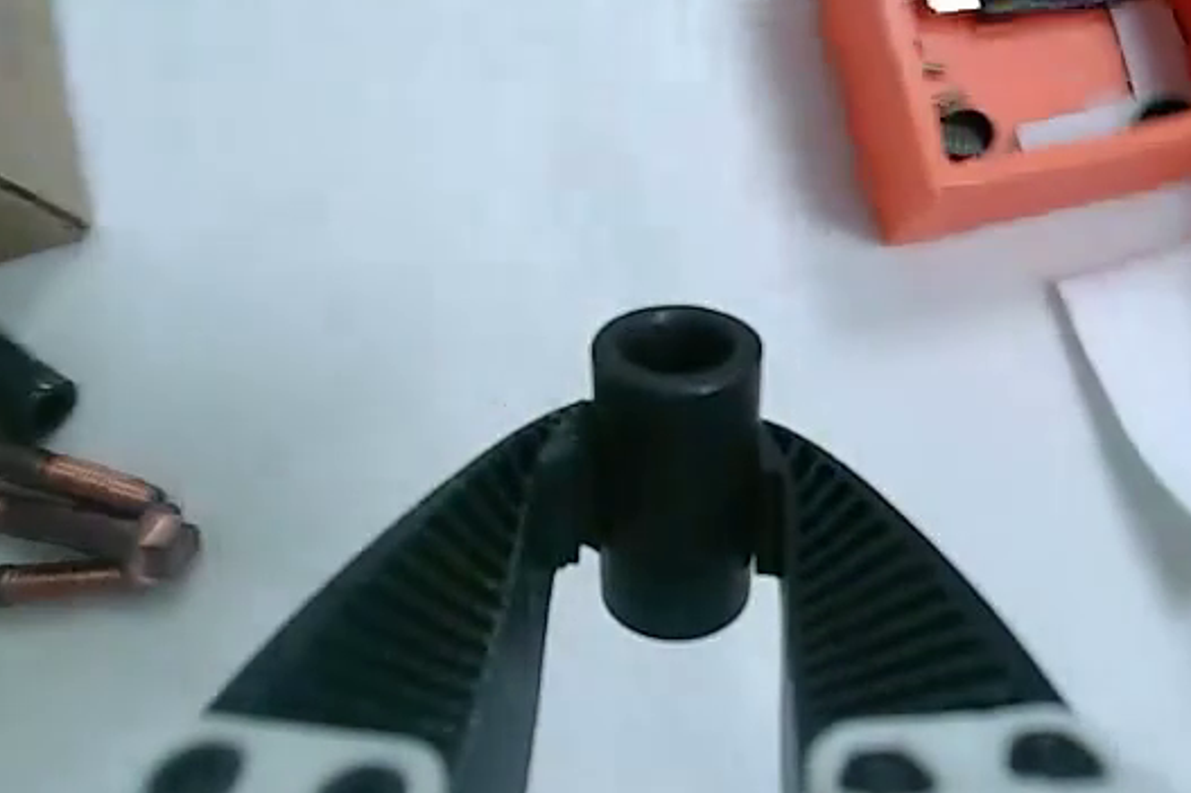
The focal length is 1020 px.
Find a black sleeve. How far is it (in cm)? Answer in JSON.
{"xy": [676, 513], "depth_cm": 12.3}
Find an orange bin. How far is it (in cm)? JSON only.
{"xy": [1094, 163], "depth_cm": 23.0}
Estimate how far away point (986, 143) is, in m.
0.270
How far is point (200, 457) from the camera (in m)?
0.257
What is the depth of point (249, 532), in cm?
25.3
